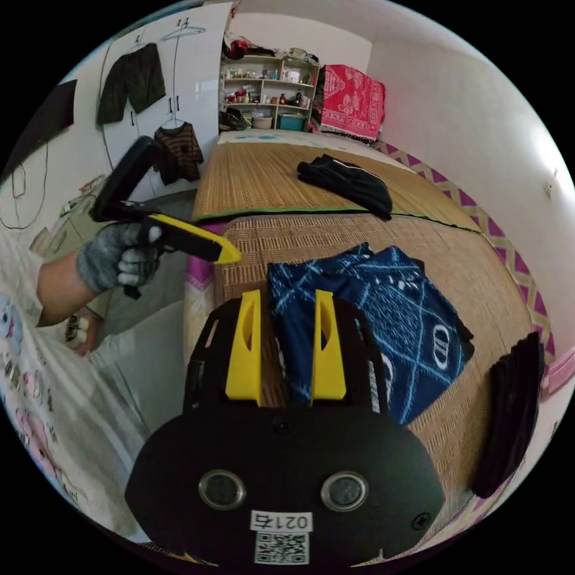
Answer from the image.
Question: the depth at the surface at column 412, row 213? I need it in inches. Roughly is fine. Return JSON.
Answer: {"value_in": 22}

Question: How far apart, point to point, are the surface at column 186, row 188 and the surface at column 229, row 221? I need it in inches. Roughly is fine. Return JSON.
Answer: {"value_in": 85}

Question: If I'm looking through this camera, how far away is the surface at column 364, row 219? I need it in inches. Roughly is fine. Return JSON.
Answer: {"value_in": 18}

